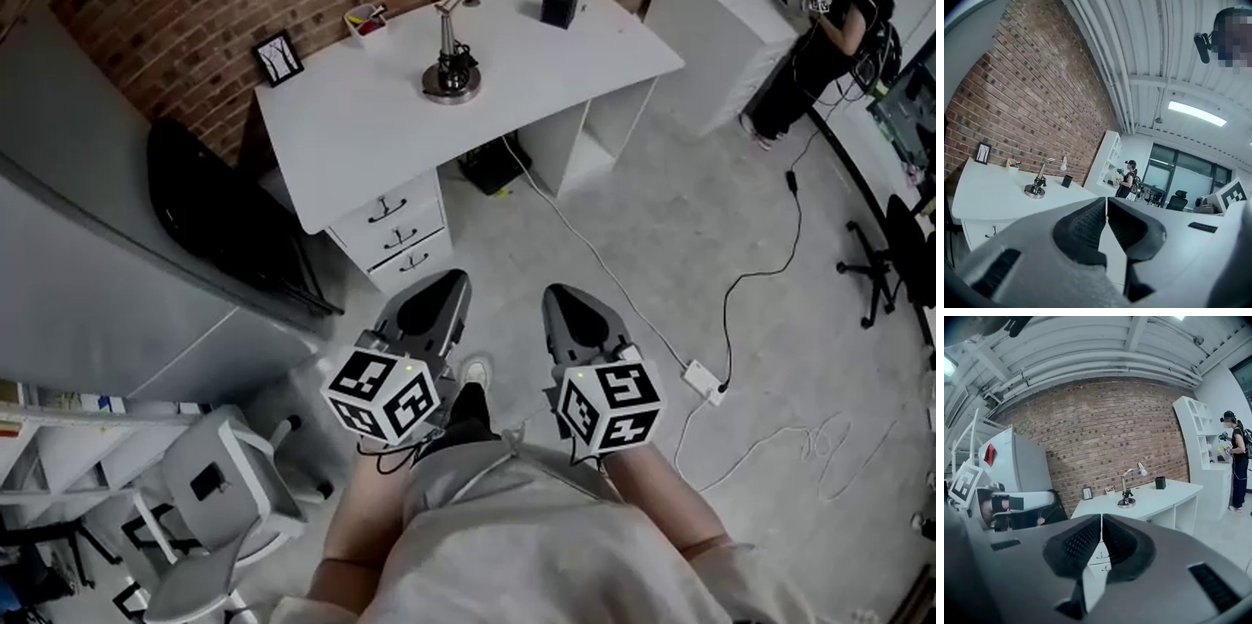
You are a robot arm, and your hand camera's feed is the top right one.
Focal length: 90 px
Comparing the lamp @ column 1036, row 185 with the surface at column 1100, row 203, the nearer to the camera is the surface at column 1100, row 203.
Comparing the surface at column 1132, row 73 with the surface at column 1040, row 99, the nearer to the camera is the surface at column 1040, row 99.
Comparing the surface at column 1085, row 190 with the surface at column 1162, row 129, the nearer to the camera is the surface at column 1085, row 190.
